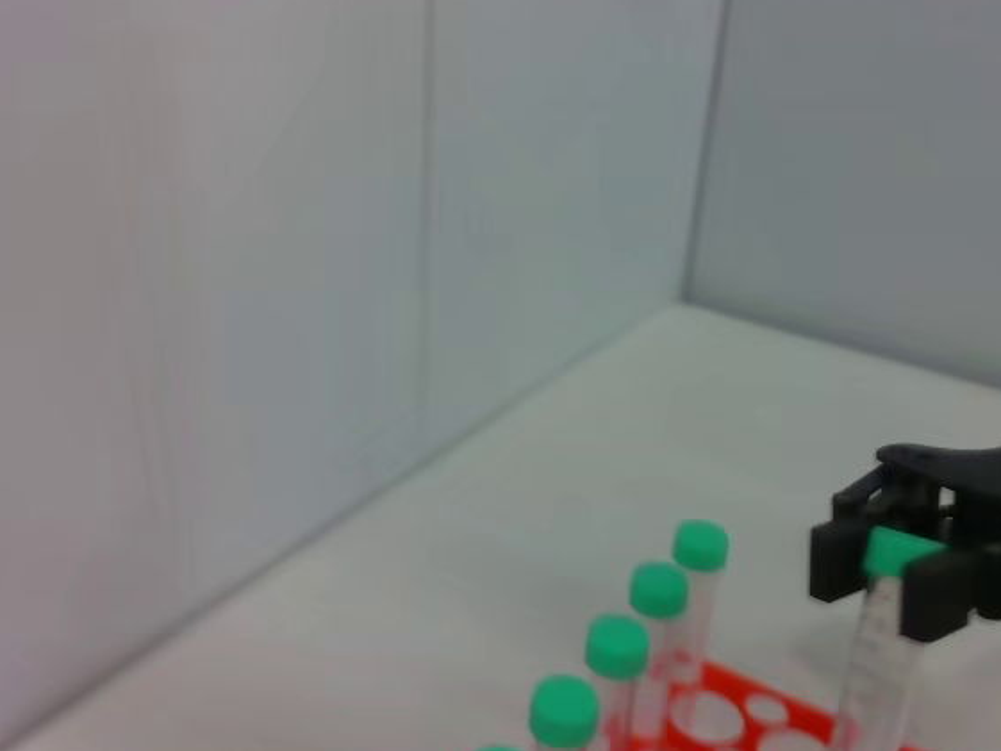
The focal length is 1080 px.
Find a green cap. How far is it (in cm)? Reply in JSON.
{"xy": [562, 707], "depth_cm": 32.0}
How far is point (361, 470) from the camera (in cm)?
59.7
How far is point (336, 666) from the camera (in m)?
0.494
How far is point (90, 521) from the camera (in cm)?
43.8
